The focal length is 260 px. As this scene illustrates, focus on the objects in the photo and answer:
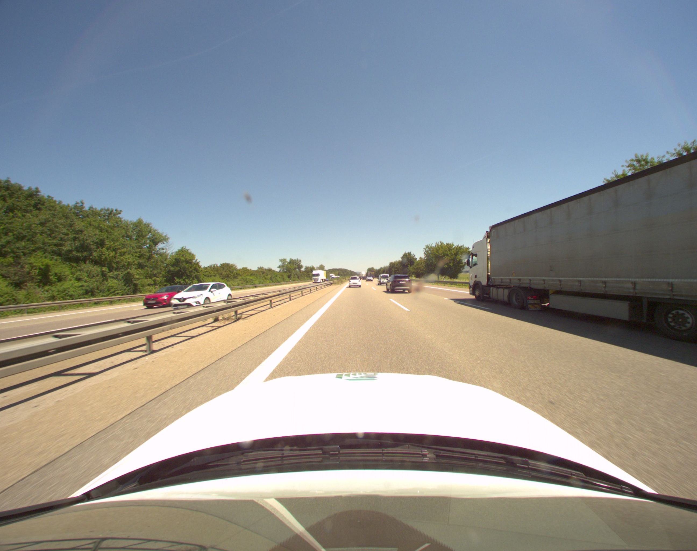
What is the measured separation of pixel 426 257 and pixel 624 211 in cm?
5744

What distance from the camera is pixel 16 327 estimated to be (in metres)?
11.2

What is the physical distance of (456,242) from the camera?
51560mm

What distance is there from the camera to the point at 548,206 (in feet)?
31.8

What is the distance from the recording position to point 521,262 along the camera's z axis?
11292 mm

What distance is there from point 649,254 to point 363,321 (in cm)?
760

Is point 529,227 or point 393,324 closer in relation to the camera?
point 393,324

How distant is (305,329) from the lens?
752 centimetres

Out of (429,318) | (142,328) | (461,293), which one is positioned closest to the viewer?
(142,328)

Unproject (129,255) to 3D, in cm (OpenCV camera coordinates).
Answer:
(-2510, -199, 2924)

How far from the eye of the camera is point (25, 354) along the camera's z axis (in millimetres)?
3164

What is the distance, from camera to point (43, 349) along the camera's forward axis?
11.0 ft

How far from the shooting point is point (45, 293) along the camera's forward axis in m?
21.7

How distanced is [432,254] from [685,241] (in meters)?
55.0

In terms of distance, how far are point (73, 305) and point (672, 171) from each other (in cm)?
3639

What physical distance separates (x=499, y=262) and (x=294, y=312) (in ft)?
34.6

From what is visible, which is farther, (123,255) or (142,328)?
(123,255)

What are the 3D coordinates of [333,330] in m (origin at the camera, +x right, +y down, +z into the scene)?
(-0.58, 1.59, 7.49)

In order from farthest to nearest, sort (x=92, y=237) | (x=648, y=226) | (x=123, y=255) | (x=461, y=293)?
(x=123, y=255)
(x=92, y=237)
(x=461, y=293)
(x=648, y=226)

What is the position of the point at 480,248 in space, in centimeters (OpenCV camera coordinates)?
(744, -148, 1523)

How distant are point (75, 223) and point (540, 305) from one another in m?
39.3

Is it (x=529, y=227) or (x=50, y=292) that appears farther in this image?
(x=50, y=292)

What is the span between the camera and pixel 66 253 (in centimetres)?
2522
